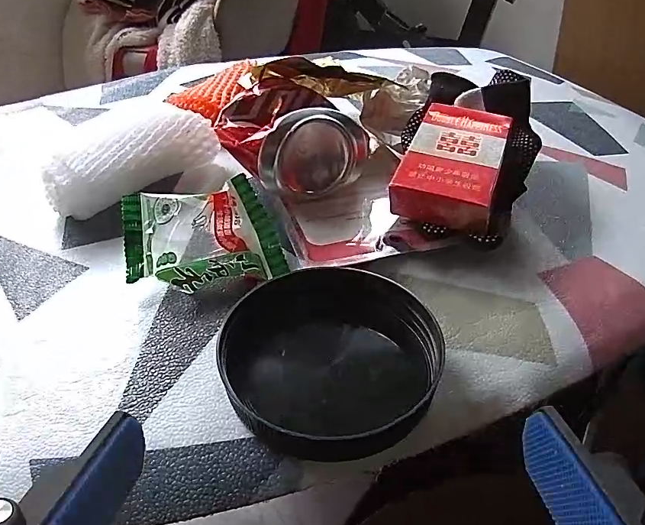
1. distance from camera to the exercise bike near <484, 1> (millimeters)? Tell me briefly.
1019 mm.
2. What is the distance between the camera and the green wrapper near <199, 238> (millimeters)? Tell me briefly.
About 238 mm from the camera.
3. Ranking the red box near <452, 171> and the black round lid near <330, 361> by distance from the camera, which comes out farther? Tell me briefly.
I'd go with the red box.
4. How far is the black dotted cloth near <517, 137> from where the picture was taken (millimeters)? Tell me briefly.
The depth is 281 mm.
5. What's the z-distance of the red crinkled wrapper near <258, 105> from the camera (millimeters)? Tell me briefly.
Its depth is about 300 mm.
6. Find the distance between the surface at <362, 83> and the camera. Give it in millimeters. Tell me briefly.
Maybe 321 mm.
7. How far is the surface at <66, 521> from where the picture was taken (millimeters)? Tell me briefly.
Its depth is about 69 mm.
